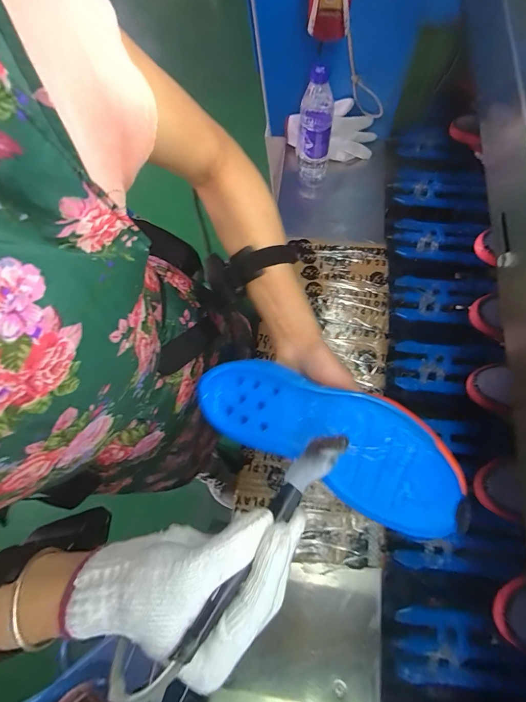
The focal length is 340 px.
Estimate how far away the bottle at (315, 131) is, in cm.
68.5
